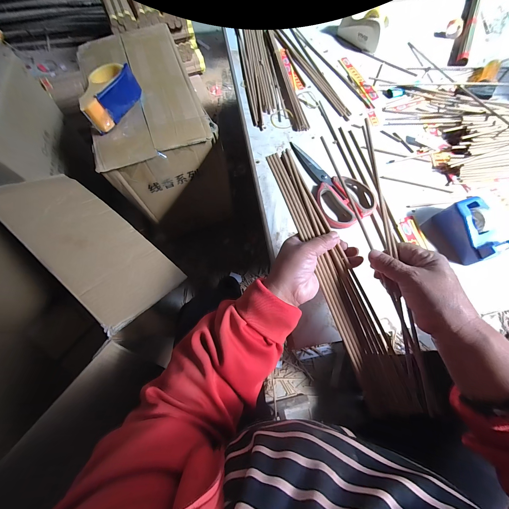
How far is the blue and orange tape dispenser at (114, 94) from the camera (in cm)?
51.7
